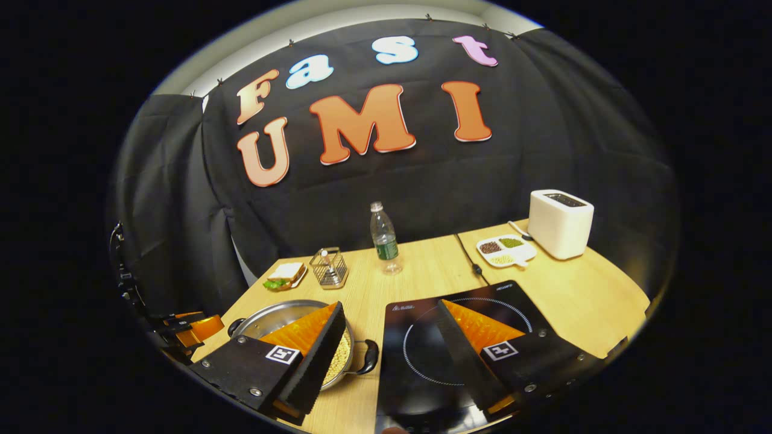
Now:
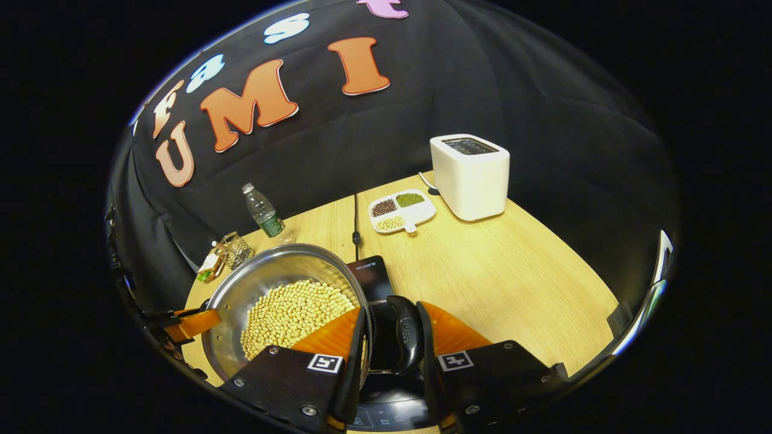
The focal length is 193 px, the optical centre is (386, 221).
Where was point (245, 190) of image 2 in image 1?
[373, 208]
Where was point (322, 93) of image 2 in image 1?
[436, 132]
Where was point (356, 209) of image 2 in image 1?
[463, 247]
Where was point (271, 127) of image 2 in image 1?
[386, 154]
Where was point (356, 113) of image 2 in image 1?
[463, 159]
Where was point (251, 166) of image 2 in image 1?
[353, 188]
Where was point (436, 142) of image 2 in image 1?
[538, 195]
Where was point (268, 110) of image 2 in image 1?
[387, 136]
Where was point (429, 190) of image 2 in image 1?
[523, 237]
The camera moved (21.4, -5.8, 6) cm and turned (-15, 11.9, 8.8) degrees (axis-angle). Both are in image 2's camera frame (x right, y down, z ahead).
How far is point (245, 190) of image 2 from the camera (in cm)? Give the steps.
In image 1: (373, 208)
Lens distortion: too large to triangulate
Depth by eye ≈ 39.9 cm
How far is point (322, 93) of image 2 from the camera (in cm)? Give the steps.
In image 1: (436, 132)
Lens distortion: too large to triangulate
Depth by eye ≈ 48.3 cm
